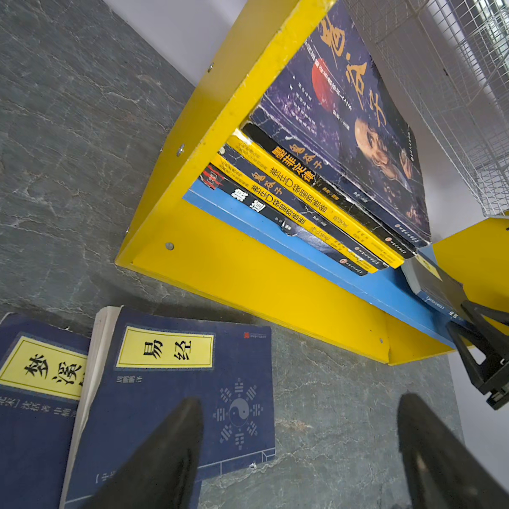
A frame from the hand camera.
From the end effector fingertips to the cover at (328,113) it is 8 inches.
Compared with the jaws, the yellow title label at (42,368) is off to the left.
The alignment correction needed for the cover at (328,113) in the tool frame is 1 inch right and 3 inches up.
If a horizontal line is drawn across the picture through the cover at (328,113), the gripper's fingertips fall below it.
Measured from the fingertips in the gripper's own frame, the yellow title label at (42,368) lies 7 inches left, 3 inches down and 4 inches forward.
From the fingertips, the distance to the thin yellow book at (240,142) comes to 6 inches.
